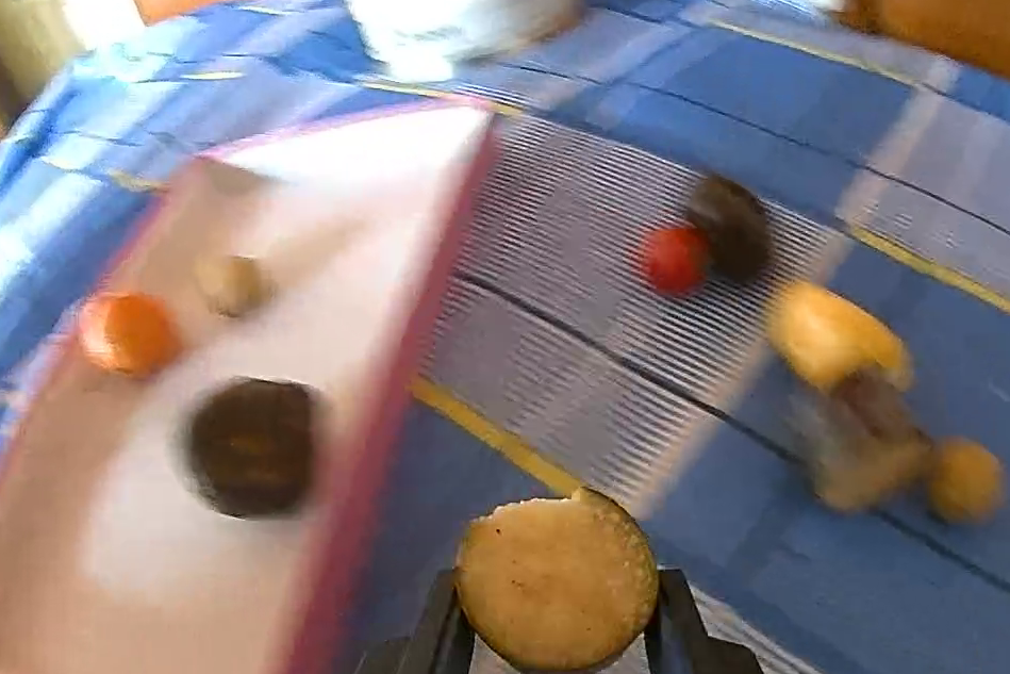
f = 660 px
What distance separates the small orange fruit at pixel column 131, row 334 from the dark fruit at pixel column 722, row 209?
24.2 cm
Need depth of the red tomato from the camera.
22.1 cm
What's the depth to the small orange fruit at pixel column 131, row 334?
23.5 cm
I need the width of the red tomato.
2.4 cm
